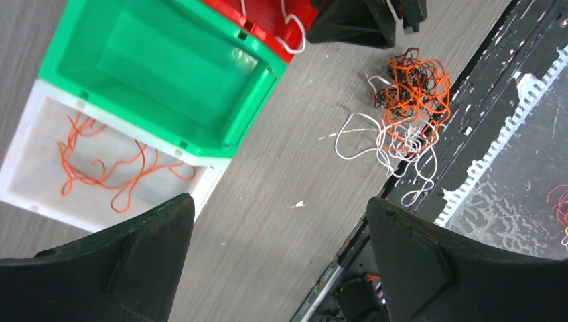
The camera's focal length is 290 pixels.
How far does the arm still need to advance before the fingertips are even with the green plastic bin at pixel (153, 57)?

about 8.0 in

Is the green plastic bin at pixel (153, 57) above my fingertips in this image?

yes

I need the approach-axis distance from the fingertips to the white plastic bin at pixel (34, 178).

about 3.2 in

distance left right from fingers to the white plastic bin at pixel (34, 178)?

left: 9.3 in

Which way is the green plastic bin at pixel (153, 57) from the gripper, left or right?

left

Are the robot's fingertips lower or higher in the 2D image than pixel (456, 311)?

higher

